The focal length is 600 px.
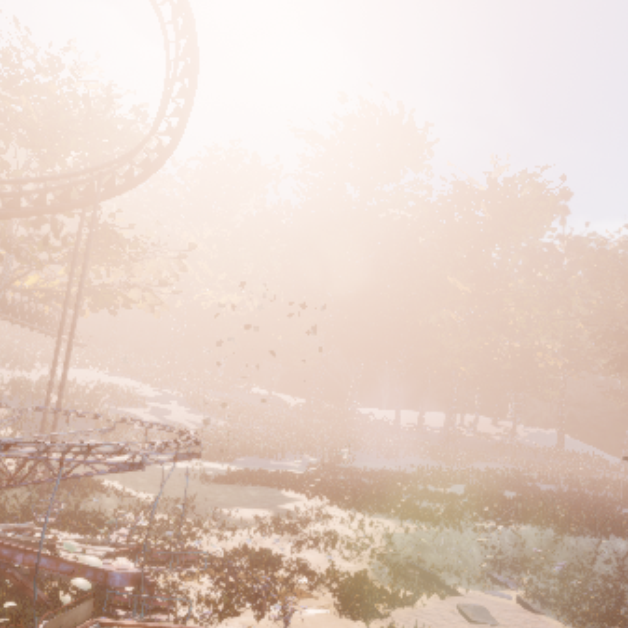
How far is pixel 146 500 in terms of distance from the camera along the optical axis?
23741mm

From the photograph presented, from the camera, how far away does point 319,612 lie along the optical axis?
46.8ft

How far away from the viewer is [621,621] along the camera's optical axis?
16.1 metres

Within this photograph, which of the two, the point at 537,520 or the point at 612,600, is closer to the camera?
the point at 612,600

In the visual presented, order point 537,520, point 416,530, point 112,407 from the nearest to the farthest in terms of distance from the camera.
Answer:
point 416,530, point 537,520, point 112,407

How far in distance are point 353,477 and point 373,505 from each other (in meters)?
11.5

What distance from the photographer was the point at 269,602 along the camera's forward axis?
14571 millimetres

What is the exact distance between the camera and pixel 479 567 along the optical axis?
69.7 ft

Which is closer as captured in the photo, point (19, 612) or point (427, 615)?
point (19, 612)

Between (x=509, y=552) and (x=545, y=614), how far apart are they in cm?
686

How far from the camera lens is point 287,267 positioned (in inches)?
2904

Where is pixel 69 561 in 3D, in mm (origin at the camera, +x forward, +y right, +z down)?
(12952, -5095, 5283)

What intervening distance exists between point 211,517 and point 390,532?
22.5ft

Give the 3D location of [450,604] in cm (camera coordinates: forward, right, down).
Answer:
(1682, 403, 850)

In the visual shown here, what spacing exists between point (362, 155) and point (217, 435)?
4257cm

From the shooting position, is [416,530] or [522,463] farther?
[522,463]

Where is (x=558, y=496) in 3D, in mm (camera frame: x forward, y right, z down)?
(37250, 16046, 11968)

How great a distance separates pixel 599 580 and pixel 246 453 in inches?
1076

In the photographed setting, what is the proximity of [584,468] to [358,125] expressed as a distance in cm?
5075

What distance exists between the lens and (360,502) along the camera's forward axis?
26378 millimetres

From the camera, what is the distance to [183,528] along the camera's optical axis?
19.8 m

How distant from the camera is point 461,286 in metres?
63.9

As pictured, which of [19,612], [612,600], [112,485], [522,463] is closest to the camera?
[19,612]
